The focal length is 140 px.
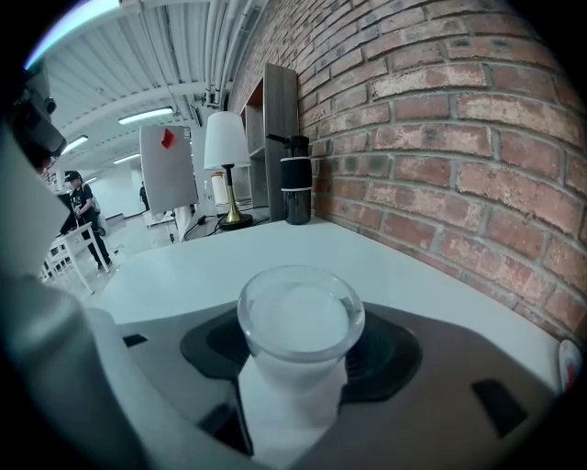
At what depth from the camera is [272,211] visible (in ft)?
1.67

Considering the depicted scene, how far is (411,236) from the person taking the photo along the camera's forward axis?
229 millimetres

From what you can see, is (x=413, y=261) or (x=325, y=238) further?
(x=325, y=238)

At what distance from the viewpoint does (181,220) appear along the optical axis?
4.543ft

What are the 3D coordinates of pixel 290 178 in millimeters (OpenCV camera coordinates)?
(-19, -148, 360)

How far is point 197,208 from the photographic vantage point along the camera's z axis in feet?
2.62

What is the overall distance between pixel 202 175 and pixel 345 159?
154.0 cm

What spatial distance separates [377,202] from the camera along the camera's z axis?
11.09 inches

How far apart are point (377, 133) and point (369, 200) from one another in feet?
0.49

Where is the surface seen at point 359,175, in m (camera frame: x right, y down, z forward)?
(0.149, -0.139, 0.306)

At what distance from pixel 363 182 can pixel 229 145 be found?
0.39 m

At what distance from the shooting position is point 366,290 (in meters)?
0.18

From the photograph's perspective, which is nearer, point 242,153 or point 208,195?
point 242,153

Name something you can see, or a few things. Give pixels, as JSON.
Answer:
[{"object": "cup", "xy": [300, 319]}]

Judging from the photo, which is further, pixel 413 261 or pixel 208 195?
pixel 208 195

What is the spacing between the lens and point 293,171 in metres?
0.35

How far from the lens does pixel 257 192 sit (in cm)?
69.5

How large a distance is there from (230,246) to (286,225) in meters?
0.18
